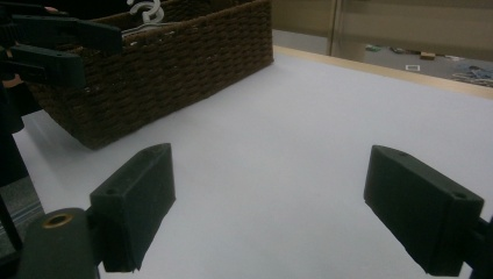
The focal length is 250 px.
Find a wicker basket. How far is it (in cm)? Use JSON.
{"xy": [187, 58], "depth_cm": 37.5}
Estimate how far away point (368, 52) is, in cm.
222.4
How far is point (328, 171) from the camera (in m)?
0.264
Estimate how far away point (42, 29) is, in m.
0.223
